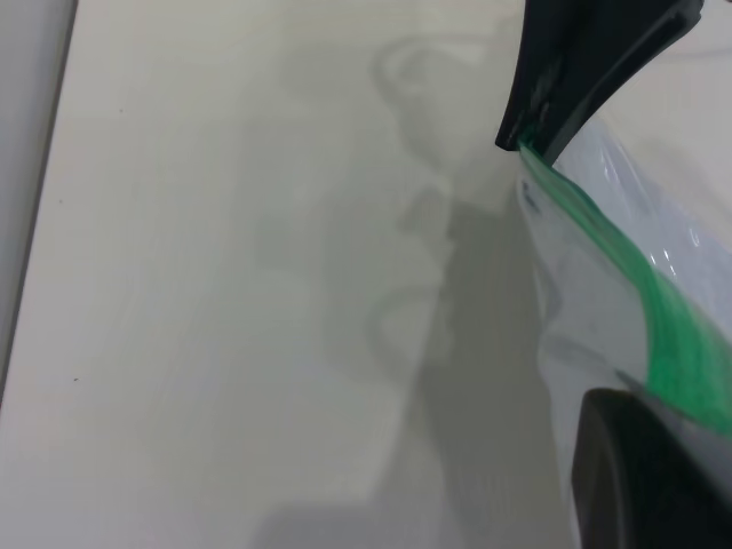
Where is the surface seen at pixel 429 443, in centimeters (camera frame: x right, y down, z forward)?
(2.7, 7.7, 33.6)

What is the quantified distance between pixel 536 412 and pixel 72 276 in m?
0.25

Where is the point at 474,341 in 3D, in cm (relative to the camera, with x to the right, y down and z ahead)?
(5.1, 3.0, 35.4)

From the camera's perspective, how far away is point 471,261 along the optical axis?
0.37 meters

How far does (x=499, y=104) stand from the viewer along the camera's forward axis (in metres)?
0.40

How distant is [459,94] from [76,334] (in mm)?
246

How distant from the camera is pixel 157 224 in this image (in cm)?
37.8

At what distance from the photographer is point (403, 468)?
33.2 cm

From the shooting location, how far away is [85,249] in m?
0.37

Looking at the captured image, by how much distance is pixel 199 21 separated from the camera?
0.43 metres

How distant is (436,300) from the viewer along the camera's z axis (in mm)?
362

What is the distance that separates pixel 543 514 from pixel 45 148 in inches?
12.91

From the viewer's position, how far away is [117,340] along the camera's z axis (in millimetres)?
355

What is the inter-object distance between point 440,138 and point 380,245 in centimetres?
7.4

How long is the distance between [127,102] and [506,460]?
28.7 cm

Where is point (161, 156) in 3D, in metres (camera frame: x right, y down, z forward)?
(-0.118, -0.071, 0.393)

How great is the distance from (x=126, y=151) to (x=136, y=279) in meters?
0.08

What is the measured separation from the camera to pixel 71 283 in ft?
1.20
